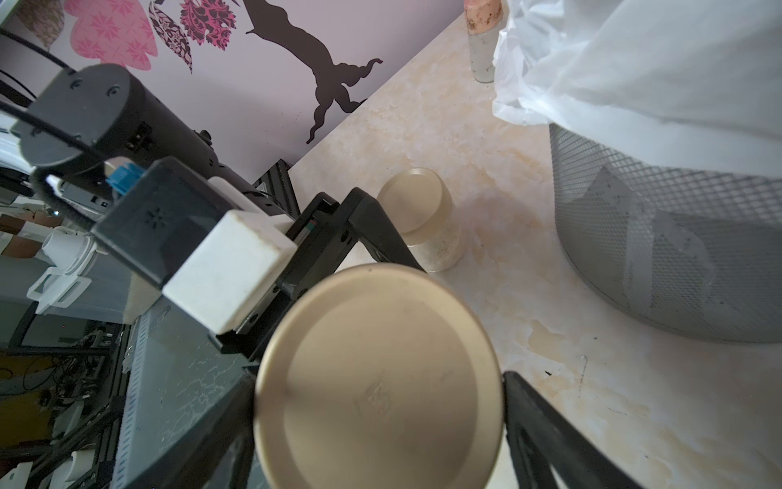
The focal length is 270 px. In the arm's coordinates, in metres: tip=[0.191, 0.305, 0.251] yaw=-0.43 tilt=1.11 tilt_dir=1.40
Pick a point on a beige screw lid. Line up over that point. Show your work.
Beige screw lid: pixel (372, 322)
Going straight down, the gripper lands at: (383, 391)
Gap right in the image ≈ 0.004 m
Gap up in the image ≈ 0.018 m
Image right, in the arm's axes = (cos(yaw), sin(yaw)) = (cos(-0.43), sin(-0.43)) = (0.909, -0.417)
Image up, in the arm's axes = (-sin(yaw), cos(yaw)) = (0.417, 0.909)
Move = gap right × image right + gap up × image up = 0.004 × (0.909, -0.417) + 0.018 × (0.417, 0.909) = (0.011, 0.015) m
New position = tip + move = (0.191, 0.305) + (0.011, 0.015) = (0.202, 0.320) m
Distance to move = √(0.011² + 0.015²) = 0.019 m
Already lined up (within 0.02 m)? 0.019 < 0.02, so yes
